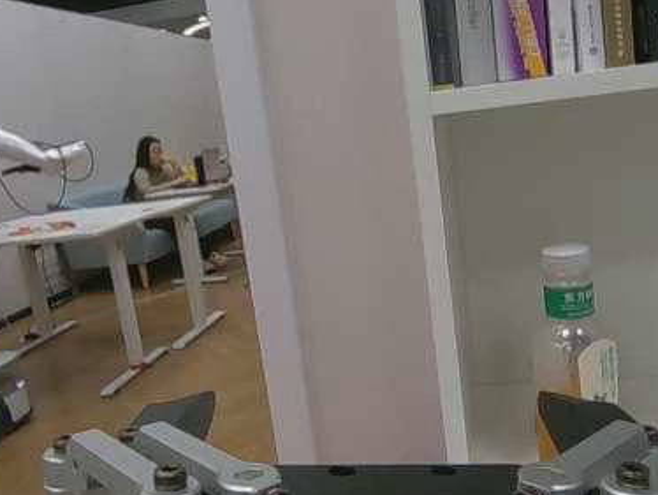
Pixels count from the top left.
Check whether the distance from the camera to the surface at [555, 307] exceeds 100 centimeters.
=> No
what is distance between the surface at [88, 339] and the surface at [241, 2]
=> That's roughly 358.8 centimeters.
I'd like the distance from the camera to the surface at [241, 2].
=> Close to 79.0 centimeters.
